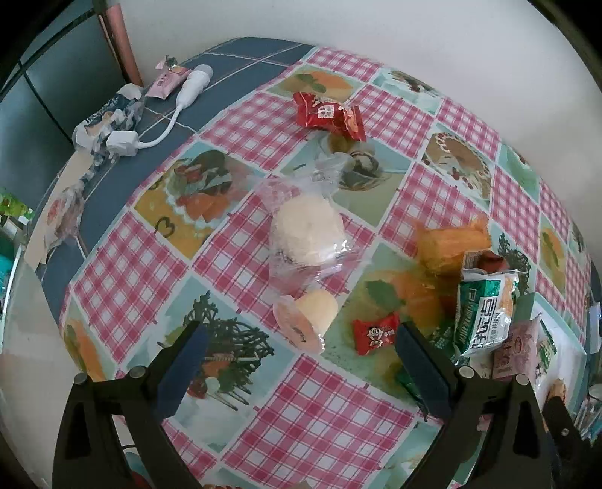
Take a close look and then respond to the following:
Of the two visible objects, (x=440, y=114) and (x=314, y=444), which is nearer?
(x=314, y=444)

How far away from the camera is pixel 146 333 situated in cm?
17.0

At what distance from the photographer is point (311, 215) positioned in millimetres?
172

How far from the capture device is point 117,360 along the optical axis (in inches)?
6.13

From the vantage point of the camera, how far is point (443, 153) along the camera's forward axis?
0.248 meters

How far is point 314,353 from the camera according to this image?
17.3 cm

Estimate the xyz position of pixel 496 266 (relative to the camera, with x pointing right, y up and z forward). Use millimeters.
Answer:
(171, -7, 147)

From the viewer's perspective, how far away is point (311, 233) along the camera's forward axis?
170 mm

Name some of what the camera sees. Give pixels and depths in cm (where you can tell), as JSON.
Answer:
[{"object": "small red candy", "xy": [376, 333], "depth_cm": 16.4}, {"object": "orange packet", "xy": [452, 245], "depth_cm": 16.3}, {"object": "clear bag", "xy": [309, 230]}, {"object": "red packet", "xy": [327, 115], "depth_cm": 21.5}, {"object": "green cracker pack", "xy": [485, 312], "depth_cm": 12.3}]

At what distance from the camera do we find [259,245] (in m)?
0.201

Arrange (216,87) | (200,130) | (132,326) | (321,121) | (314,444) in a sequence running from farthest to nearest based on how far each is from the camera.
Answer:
(216,87) → (200,130) → (321,121) → (132,326) → (314,444)

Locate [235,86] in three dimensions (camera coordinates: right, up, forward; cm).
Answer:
(-10.5, 28.1, 28.9)

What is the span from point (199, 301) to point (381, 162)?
238 millimetres

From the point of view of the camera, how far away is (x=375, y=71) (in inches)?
11.18

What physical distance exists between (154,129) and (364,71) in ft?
1.165

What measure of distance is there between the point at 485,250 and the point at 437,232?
0.197 ft

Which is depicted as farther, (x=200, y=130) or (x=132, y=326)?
(x=200, y=130)

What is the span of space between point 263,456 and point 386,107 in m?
0.439
